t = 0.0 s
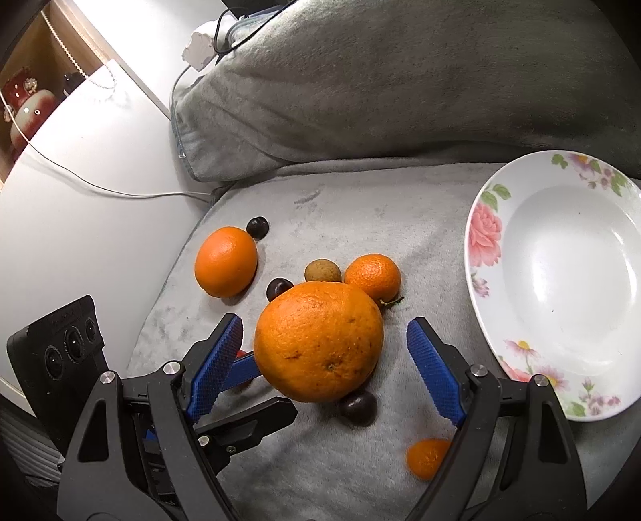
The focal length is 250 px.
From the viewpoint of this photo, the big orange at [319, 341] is 0.11 m away.
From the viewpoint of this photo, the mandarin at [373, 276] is 0.15 m away.
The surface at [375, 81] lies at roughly 0.16 m from the camera.
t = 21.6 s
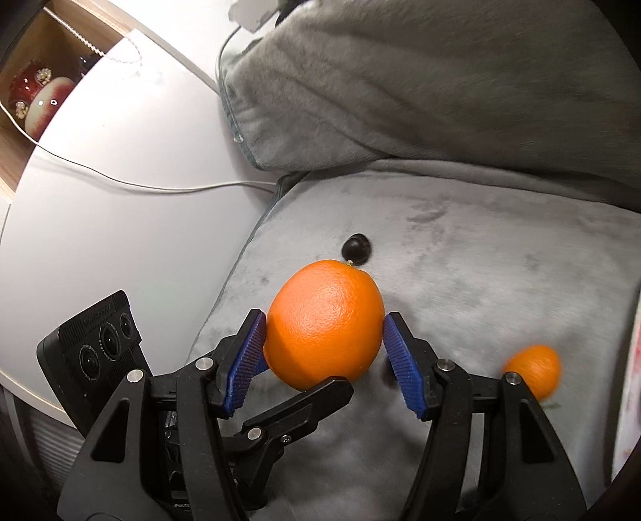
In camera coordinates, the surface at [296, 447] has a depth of 0.16 m.
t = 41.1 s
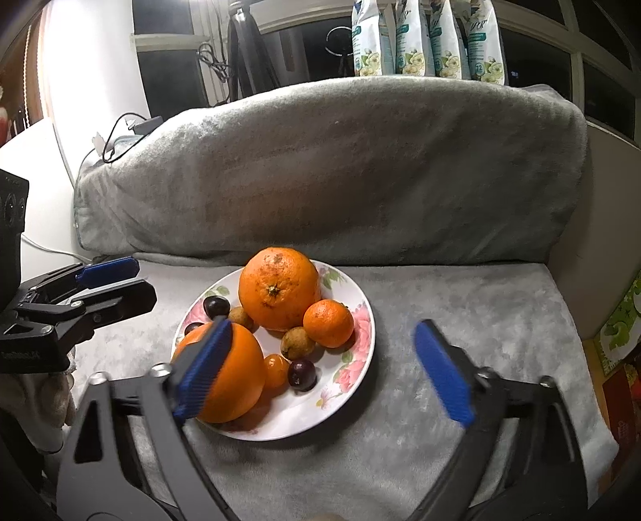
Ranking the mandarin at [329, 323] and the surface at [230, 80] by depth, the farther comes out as the surface at [230, 80].
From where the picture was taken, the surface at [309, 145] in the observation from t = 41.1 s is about 0.20 m away.
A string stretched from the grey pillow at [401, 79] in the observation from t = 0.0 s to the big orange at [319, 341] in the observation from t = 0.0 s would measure 0.19 m.
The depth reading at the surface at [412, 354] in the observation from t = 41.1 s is 0.18 m.
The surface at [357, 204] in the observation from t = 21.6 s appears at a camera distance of 0.26 m.
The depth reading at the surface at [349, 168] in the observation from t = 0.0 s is 0.28 m.
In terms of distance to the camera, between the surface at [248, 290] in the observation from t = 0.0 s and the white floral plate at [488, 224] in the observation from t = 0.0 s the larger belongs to the surface at [248, 290] in the observation from t = 0.0 s.
